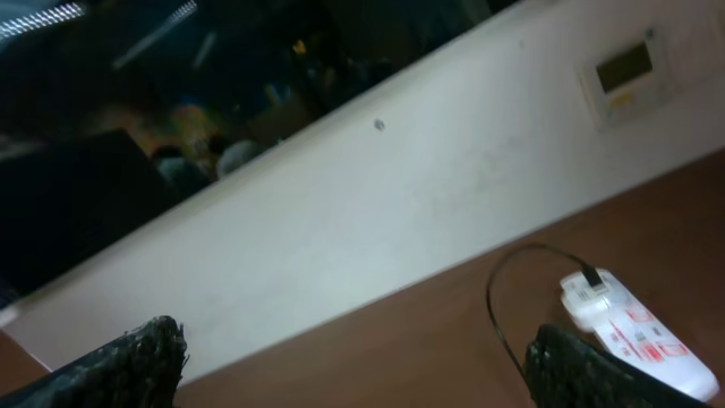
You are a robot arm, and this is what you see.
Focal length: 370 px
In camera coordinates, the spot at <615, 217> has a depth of 641 mm.
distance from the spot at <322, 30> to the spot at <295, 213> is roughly 376 mm
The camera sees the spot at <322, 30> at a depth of 741 mm.
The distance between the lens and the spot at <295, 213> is 756 mm.
